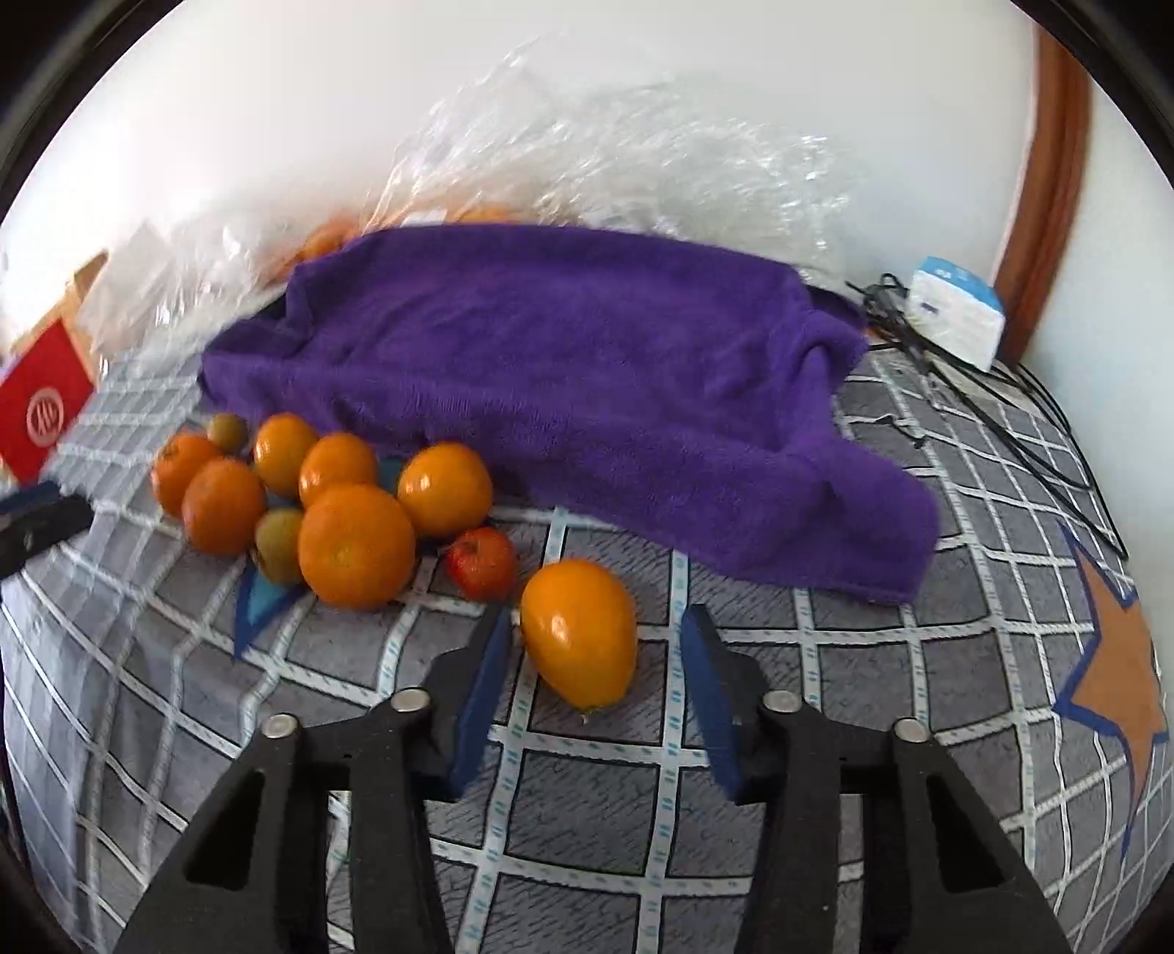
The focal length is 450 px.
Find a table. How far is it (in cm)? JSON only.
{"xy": [587, 807], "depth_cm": 9.7}
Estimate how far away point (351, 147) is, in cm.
33.7
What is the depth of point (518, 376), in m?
0.208
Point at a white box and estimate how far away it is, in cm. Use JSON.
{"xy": [954, 315], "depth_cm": 25.6}
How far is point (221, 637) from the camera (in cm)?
11.6
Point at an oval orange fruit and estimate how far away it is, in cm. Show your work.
Pixel: (579, 630)
Edges: (569, 558), (589, 712)
Size in pixels = sqrt((589 - 569)**2 + (712 - 558)**2) = 155 px
True size ~ 4.1 cm
Depth = focal length * true size / size in pixels = 450 * 4.1 / 155 = 11.9 cm
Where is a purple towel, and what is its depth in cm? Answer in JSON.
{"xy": [573, 366], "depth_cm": 21.1}
